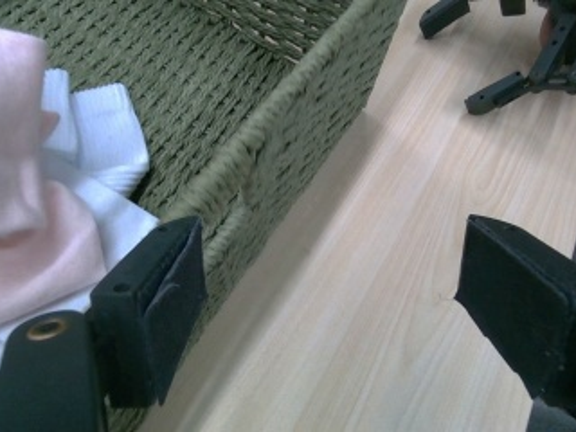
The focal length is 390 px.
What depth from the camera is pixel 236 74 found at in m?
0.27

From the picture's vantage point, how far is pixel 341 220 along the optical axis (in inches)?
9.45

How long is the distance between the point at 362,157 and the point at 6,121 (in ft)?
0.64

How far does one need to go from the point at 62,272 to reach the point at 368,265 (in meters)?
0.16

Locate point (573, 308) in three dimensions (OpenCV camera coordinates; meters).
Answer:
(0.048, 0.016, 0.064)

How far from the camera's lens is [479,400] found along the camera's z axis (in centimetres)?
20.6

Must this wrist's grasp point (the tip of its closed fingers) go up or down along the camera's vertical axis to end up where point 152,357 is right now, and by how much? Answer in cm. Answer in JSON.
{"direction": "down", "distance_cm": 1.7}

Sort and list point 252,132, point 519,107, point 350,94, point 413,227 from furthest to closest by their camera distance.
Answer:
point 519,107 → point 413,227 → point 350,94 → point 252,132

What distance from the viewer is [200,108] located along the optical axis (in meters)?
0.26

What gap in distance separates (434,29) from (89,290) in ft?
1.03

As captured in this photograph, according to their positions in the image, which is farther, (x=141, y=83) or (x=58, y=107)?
(x=141, y=83)

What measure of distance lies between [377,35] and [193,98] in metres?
0.13

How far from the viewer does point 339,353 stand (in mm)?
207

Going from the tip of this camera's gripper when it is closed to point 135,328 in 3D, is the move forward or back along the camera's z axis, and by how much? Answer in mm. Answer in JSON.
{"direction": "back", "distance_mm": 47}

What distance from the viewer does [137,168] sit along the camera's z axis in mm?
217

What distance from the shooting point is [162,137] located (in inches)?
9.56

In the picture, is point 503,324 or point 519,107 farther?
point 519,107

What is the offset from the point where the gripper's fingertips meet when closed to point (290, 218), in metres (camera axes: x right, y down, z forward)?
(-0.010, -0.006, 0.122)

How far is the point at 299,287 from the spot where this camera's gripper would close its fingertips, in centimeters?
11.0

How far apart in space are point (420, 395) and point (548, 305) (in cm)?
15.6

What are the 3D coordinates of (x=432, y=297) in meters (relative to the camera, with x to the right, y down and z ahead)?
(0.085, 0.048, 0.227)

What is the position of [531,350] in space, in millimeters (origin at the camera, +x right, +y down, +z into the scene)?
(47, 26, 74)

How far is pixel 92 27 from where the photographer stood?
0.28 m

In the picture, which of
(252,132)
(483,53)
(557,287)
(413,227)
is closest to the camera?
(557,287)

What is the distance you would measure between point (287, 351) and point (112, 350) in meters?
0.15

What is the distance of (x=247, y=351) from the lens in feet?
0.66

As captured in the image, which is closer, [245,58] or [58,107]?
[58,107]
